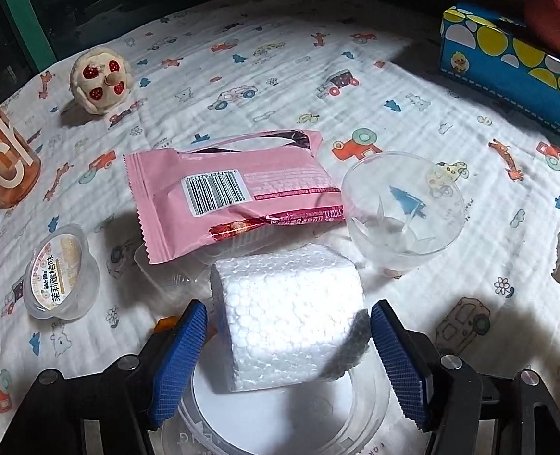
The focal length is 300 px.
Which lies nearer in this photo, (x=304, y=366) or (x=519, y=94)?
(x=304, y=366)

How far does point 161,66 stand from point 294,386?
42.7cm

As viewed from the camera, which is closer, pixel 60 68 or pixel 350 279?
pixel 350 279

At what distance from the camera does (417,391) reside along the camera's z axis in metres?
0.066

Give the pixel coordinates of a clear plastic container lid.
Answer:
[282,426]

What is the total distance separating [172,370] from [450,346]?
140mm

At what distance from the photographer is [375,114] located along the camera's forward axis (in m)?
0.242

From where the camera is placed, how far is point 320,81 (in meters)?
0.279

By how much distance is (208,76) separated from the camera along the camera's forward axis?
315 millimetres

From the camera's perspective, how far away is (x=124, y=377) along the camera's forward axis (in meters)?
0.067

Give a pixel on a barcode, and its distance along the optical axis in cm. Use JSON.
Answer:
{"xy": [229, 195], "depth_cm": 14.2}

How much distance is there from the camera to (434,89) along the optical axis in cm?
26.0

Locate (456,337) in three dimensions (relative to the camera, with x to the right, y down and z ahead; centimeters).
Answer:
(9.9, 6.2, 13.6)

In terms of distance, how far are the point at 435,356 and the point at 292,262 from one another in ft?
0.227

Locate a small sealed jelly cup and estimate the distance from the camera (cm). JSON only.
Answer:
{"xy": [63, 272], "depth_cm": 16.5}

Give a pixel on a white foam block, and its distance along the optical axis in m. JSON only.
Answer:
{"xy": [287, 315], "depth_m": 0.108}

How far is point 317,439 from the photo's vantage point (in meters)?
0.100

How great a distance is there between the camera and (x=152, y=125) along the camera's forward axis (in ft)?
0.897

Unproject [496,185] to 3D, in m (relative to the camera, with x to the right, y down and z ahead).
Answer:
(0.171, -0.033, 0.186)

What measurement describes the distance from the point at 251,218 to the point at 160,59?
387 millimetres

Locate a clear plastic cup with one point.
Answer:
(402, 210)

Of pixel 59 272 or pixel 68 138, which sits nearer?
pixel 59 272
